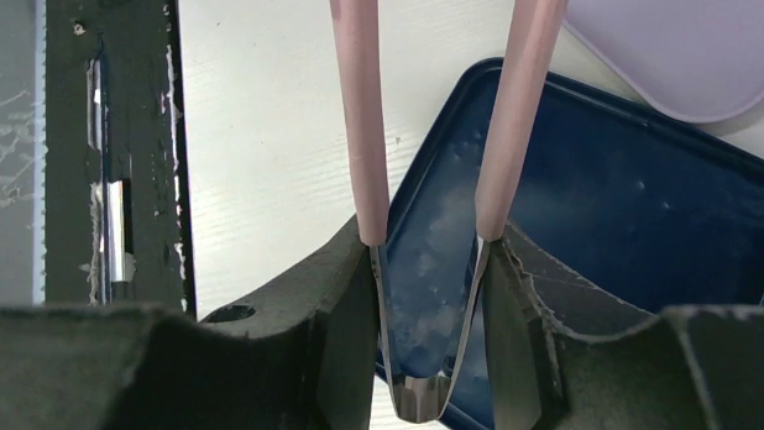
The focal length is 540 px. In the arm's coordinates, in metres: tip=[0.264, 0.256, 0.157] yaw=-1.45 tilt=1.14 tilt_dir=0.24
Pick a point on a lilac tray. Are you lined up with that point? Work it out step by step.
Lilac tray: at (702, 12)
Where the gripper would land if lowered straight down: (430, 211)
Offset right in the image ≈ 0.110 m
Offset up in the image ≈ 0.118 m
Image right, in the arm's axes = (cos(yaw), sin(yaw)) = (cos(-1.45), sin(-1.45)) = (0.121, -0.993)
Image up, in the arm's axes = (-sin(yaw), cos(yaw)) = (0.993, 0.121)
Move = offset right × image right + offset up × image up = 0.110 × (0.121, -0.993) + 0.118 × (0.993, 0.121) = (0.130, -0.095) m
Goal = tip + move = (0.264, 0.256) + (0.130, -0.095) = (0.394, 0.161) m
Distance to move = √(0.130² + (-0.095)²) = 0.161 m
Lined up (within 0.02 m)? 0.161 ≥ 0.02, so no
